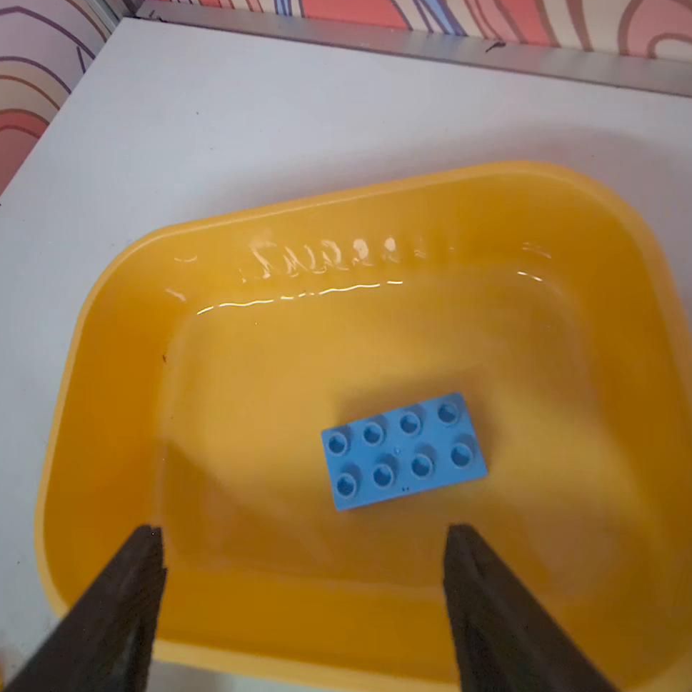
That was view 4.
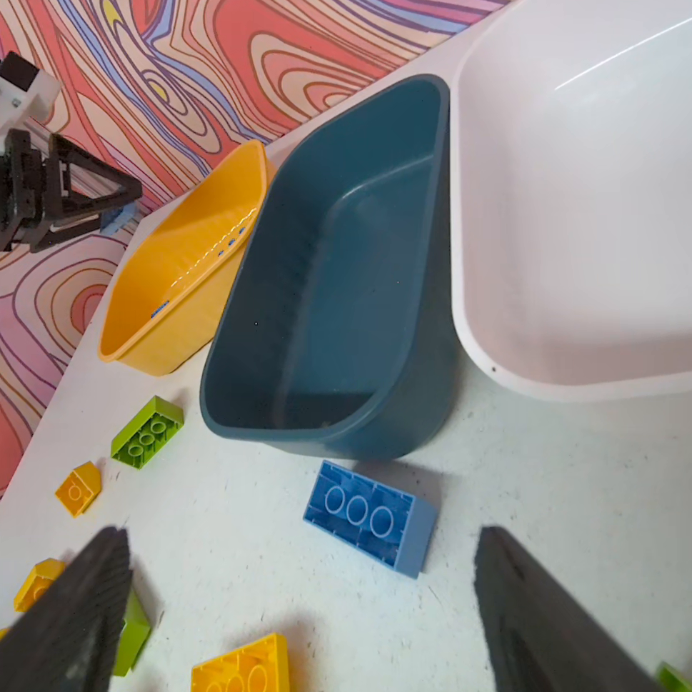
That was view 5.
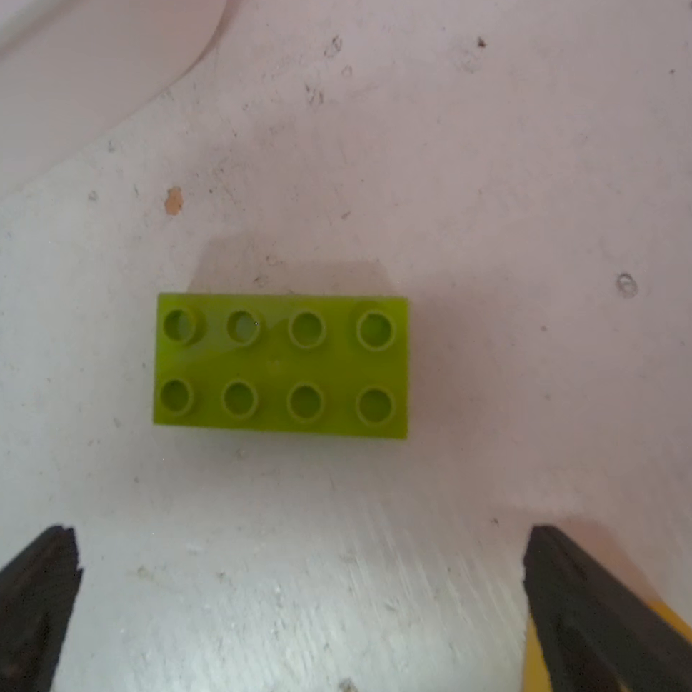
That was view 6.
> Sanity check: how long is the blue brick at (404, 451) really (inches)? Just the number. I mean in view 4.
2.5
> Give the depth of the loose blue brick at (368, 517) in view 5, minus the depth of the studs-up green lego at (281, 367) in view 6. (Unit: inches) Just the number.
4.8
